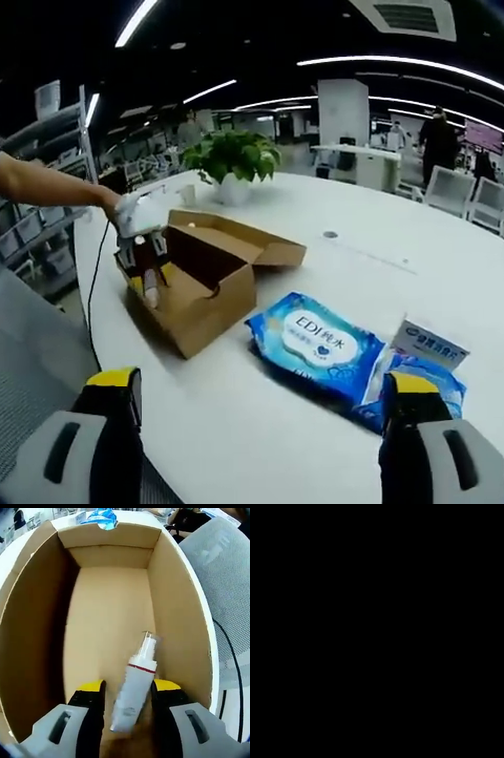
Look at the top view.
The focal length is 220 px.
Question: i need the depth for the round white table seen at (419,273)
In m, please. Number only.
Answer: 0.391

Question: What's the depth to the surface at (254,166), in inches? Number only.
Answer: 30.1

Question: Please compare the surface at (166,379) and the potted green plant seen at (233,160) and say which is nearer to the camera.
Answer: surface at (166,379)

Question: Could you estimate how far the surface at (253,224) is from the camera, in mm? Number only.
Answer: 672

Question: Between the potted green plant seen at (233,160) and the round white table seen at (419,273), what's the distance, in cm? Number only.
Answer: 66.4

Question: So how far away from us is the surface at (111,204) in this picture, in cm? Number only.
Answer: 35.6

